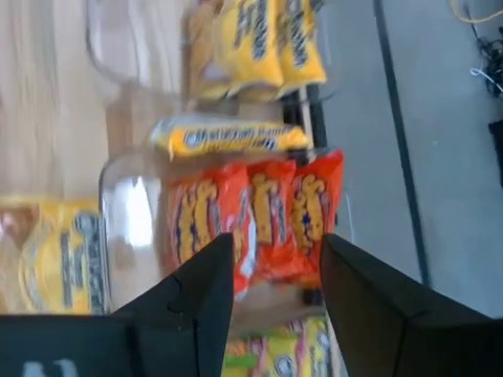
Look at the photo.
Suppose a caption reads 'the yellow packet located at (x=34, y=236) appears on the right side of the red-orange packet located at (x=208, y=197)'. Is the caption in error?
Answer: Yes.
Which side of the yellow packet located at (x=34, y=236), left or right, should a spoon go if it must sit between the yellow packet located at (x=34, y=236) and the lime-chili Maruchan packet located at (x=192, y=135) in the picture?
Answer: Right.
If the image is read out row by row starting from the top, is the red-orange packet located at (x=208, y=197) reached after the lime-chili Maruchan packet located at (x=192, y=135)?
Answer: Yes.
